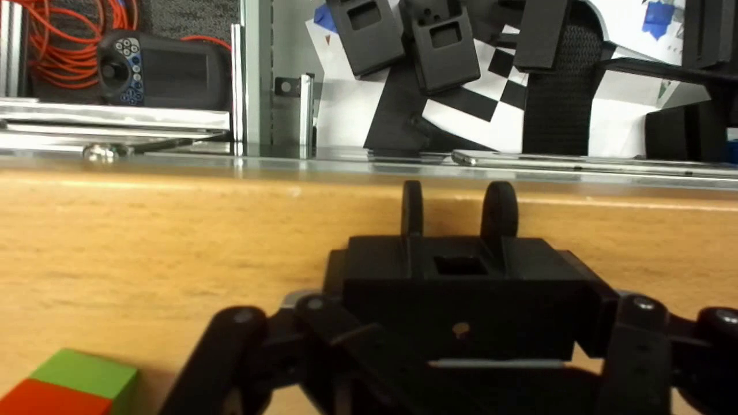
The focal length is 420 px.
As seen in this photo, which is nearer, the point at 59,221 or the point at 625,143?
the point at 59,221

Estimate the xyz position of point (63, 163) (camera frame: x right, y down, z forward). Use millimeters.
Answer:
(-132, -20, 181)

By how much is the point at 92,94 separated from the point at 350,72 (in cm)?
94.0

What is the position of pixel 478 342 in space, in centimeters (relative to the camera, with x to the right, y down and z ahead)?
(3.5, 4.3, 13.7)

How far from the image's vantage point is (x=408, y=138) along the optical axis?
0.394 m

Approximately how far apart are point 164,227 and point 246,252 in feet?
0.106

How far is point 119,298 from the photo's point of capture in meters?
0.168

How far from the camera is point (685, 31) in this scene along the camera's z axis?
37.5 cm

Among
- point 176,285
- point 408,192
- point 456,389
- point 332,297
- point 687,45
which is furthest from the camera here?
point 687,45

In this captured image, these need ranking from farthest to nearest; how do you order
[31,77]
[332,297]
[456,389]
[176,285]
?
[31,77] > [176,285] > [332,297] > [456,389]

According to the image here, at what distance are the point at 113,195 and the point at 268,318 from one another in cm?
8.7

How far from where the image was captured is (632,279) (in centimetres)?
17.6

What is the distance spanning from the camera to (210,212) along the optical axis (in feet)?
0.532

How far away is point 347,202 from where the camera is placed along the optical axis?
0.164 meters

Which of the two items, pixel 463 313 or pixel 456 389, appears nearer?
pixel 456 389

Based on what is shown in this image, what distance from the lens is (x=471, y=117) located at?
393 mm

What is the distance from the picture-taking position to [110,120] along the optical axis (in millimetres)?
403

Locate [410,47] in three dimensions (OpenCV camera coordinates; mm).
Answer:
(34, -142, 370)

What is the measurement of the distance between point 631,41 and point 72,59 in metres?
1.149

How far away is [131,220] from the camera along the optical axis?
0.161 m

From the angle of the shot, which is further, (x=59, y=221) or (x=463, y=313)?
(x=59, y=221)

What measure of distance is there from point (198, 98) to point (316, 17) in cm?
73.4

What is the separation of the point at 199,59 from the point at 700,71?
3.151 feet
